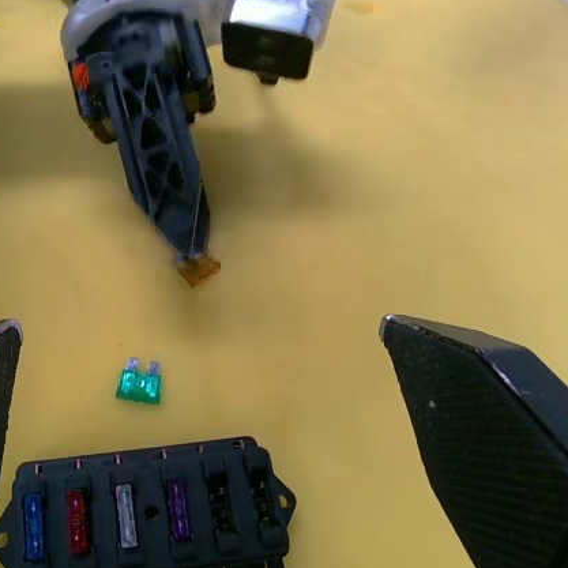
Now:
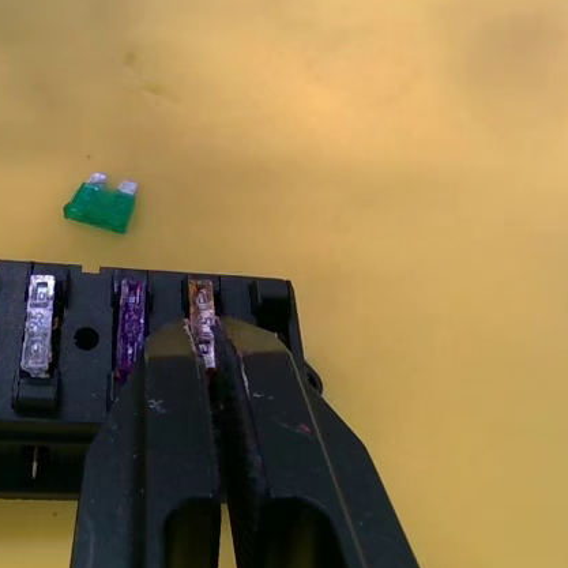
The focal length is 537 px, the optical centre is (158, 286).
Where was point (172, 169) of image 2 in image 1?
[181, 346]
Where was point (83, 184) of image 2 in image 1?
[123, 371]
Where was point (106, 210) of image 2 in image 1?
[144, 390]
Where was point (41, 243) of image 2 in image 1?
[102, 421]
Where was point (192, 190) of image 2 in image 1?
[198, 361]
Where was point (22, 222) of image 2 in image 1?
[85, 406]
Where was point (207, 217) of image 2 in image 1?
[211, 382]
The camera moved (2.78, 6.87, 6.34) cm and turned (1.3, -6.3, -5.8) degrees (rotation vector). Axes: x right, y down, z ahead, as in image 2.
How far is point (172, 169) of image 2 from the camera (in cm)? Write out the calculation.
Same point in image 1: (181, 346)
Lens distortion: small
With the camera's turn undone = (181, 346) rotated by (-1.3, 6.3, 5.8) degrees = (234, 364)
Shift in y = 364 - 169 = 195 px
Pixels from centre = 364 - 286 = 78 px
Depth = (focal length · move down - pixels from centre · move ahead) / shift = (537 · 6.87 - 78 · 6.34) / 195 = (3689.19 - 494.52) / 195 = 3194.67 / 195 = 16.4 cm
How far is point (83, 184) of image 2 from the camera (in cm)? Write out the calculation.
Same point in image 1: (123, 371)
Lens distortion: small
With the camera's turn undone = (123, 371) rotated by (-1.3, 6.3, 5.8) degrees = (173, 382)
Shift in y = 382 - 184 = 198 px
Pixels from centre = 382 - 286 = 96 px
Depth = (focal length · move down - pixels from centre · move ahead) / shift = (537 · 6.87 - 96 · 6.34) / 198 = (3689.19 - 608.64) / 198 = 3080.55 / 198 = 15.6 cm
